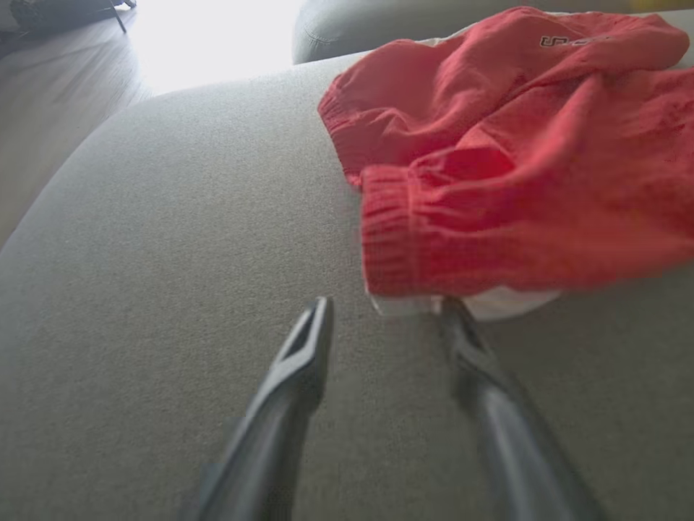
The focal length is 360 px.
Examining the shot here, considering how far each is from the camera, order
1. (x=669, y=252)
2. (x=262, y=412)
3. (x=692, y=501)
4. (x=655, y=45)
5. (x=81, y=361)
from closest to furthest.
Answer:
(x=262, y=412) < (x=692, y=501) < (x=669, y=252) < (x=81, y=361) < (x=655, y=45)

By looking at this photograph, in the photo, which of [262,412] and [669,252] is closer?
[262,412]

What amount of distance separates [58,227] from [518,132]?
301 millimetres

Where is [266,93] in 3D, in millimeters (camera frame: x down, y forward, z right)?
(-150, 321, -72)

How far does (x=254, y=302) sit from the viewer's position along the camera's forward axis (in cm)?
17.6

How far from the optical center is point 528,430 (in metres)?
0.06

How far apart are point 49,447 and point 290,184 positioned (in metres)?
0.17

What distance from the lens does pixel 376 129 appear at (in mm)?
174

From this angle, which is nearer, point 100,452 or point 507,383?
point 507,383

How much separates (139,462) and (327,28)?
1.901ft

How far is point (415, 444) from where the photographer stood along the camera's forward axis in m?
0.13

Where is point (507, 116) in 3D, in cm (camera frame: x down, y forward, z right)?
(-7.7, 17.9, 8.6)

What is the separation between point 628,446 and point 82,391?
0.23 metres

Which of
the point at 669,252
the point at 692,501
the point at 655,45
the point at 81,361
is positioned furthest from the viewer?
the point at 655,45

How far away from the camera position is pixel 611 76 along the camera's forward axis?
0.673ft

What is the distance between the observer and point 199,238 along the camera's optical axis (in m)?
0.21

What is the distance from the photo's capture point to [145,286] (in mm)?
196

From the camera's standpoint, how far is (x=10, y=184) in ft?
3.42

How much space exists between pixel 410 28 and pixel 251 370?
1.790 feet

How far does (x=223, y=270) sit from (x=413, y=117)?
0.13 m

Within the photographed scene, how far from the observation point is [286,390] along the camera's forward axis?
0.260 ft

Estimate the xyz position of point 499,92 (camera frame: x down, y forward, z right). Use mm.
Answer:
(-97, 193, 88)

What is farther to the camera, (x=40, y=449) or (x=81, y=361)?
(x=81, y=361)
